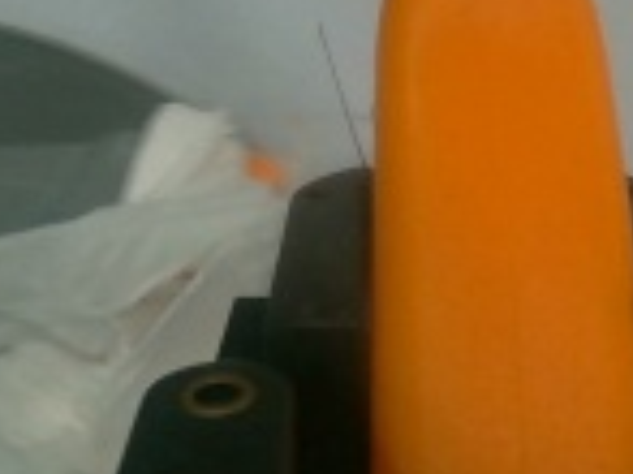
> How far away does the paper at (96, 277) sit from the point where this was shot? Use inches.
6.6 inches
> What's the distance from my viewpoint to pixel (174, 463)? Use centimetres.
6.6 centimetres
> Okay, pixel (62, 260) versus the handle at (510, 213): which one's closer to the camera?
The handle at (510, 213)
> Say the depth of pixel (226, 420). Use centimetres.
7.0 centimetres
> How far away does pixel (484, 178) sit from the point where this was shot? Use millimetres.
82 millimetres
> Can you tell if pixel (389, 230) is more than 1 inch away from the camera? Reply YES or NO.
YES
